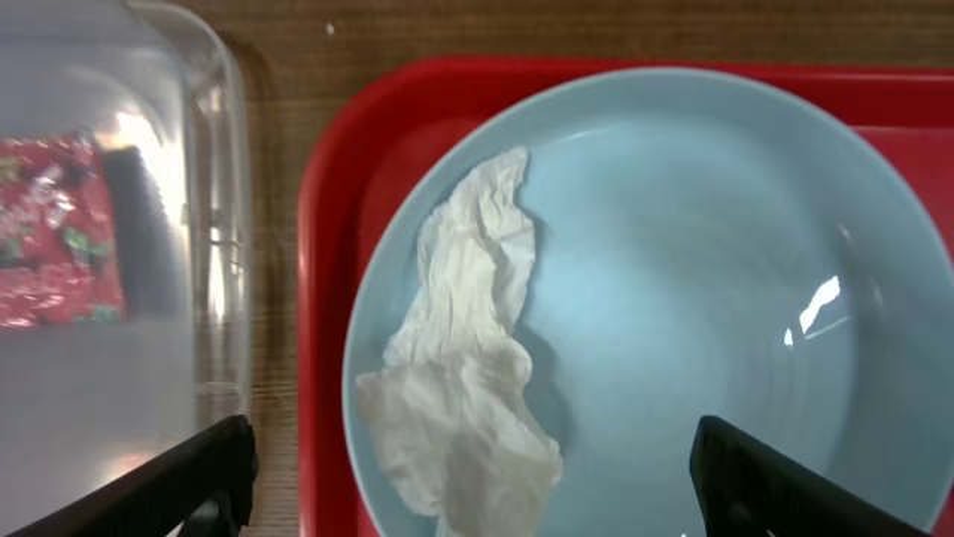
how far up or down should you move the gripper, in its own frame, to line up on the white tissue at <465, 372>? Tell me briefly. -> It's 2 centimetres down.
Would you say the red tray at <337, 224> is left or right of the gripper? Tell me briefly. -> Left, judging by the image.
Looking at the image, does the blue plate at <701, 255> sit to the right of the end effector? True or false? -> True.
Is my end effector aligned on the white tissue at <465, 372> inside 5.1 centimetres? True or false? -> True.
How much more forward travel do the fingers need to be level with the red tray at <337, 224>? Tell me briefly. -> About 7 centimetres.
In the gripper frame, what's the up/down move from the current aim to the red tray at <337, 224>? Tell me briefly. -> Move 2 centimetres up.
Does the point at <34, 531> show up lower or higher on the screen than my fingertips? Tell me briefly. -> The point at <34, 531> is lower in the picture.
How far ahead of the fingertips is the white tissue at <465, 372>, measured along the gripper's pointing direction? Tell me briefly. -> 5 centimetres from the fingertips.
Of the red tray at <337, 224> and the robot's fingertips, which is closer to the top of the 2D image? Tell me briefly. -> The red tray at <337, 224> is closer to the top edge than the robot's fingertips.
